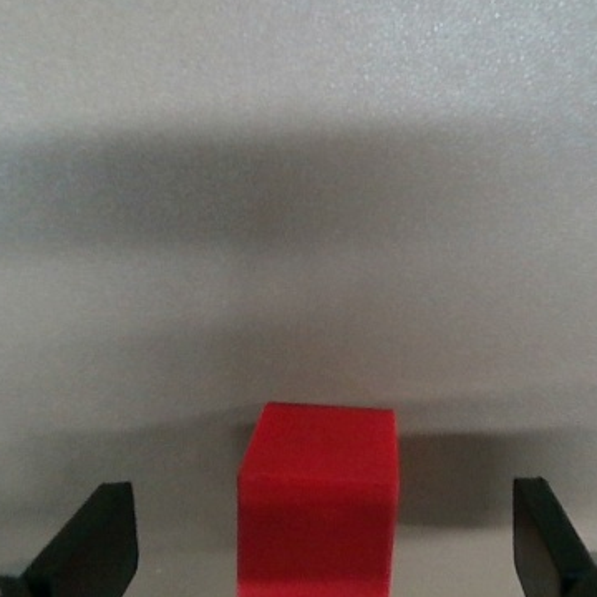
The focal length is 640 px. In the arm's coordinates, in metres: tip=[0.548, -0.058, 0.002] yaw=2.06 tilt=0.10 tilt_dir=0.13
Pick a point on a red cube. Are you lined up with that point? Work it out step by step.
Red cube: at (315, 506)
Where the gripper would land: (325, 491)
Error right in the image ≈ 0.000 m
Error up in the image ≈ 0.013 m (measured parallel to the ground, though from here the point appears below the landing spot)
Image right, in the arm's axes = (cos(yaw), sin(yaw)) = (cos(2.06), sin(2.06)) = (-0.470, 0.883)
Image up, in the arm's axes = (-sin(yaw), cos(yaw)) = (-0.883, -0.470)
Move = error right × image right + error up × image up = 0.000 × (-0.470, 0.883) + 0.013 × (-0.883, -0.470) = (-0.011, -0.006) m
Goal = tip + move = (0.548, -0.058) + (-0.011, -0.006) = (0.537, -0.064) m
Length of the move = √((-0.011)² + (-0.006)²) = 0.013 m
Lined up (within 0.02 m)? 0.013 < 0.02, so yes
